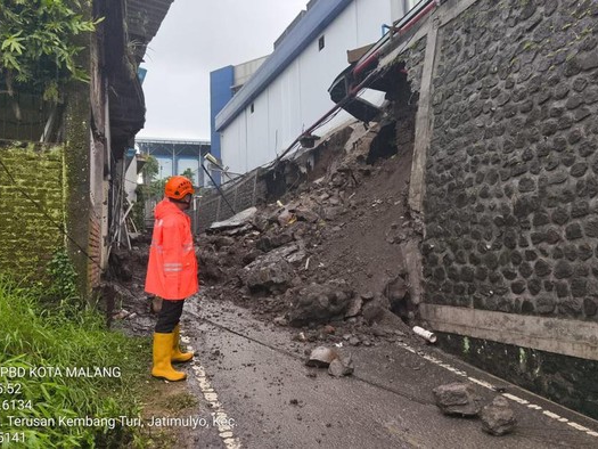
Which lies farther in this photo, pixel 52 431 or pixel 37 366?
pixel 37 366

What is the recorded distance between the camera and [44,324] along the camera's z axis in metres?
4.57

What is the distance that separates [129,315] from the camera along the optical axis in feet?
22.1

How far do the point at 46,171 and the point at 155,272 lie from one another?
196cm

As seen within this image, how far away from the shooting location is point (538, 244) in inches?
195

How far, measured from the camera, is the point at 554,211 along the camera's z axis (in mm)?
4779

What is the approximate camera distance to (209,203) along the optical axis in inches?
1012

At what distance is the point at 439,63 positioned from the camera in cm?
732

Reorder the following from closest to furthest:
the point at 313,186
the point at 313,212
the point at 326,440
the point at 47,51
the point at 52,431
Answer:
1. the point at 52,431
2. the point at 326,440
3. the point at 47,51
4. the point at 313,212
5. the point at 313,186

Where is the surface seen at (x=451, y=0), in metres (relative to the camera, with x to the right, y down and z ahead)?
(2.44, -3.58, 7.26)

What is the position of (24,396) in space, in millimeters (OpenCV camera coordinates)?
(-1755, 1097, 2968)

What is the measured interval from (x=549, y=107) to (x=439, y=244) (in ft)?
7.54

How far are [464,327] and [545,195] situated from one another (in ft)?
6.30

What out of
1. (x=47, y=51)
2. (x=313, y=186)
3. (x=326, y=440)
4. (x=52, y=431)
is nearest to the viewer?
(x=52, y=431)

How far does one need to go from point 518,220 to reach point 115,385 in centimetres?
451

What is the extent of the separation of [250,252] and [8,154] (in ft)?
20.1

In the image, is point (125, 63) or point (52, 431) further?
point (125, 63)

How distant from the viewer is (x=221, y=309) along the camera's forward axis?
803 cm

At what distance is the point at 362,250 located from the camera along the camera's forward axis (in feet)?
26.2

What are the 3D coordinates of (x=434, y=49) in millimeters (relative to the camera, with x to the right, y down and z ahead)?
(2242, -2888, 7516)

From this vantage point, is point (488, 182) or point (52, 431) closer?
point (52, 431)

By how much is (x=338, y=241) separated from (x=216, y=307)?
259 centimetres

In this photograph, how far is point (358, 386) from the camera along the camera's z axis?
180 inches
